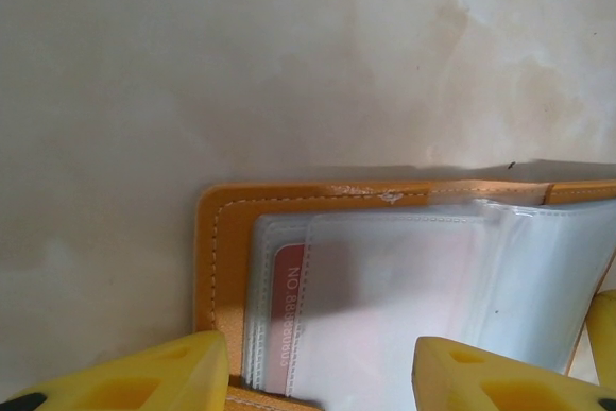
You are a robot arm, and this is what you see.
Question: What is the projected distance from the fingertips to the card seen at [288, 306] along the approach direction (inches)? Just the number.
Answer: 0.3

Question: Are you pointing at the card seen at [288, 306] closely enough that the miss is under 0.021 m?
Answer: Yes.

